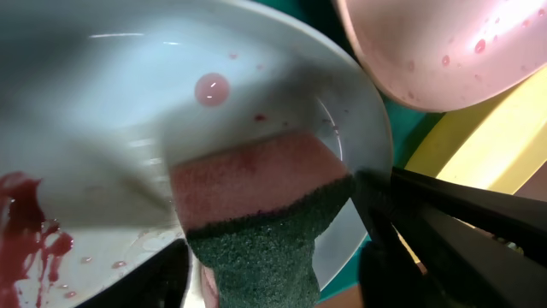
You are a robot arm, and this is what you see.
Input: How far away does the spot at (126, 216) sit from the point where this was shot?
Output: 3.5 in
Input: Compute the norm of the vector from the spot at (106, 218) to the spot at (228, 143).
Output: 1.8 in
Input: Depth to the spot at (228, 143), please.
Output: 3.6 in
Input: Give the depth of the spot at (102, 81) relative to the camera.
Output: 2.5 in
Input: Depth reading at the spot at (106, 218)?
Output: 3.4 in
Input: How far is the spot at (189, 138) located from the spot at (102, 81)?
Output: 1.1 in
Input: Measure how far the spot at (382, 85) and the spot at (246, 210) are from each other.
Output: 2.2 in
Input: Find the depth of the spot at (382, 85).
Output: 3.4 in
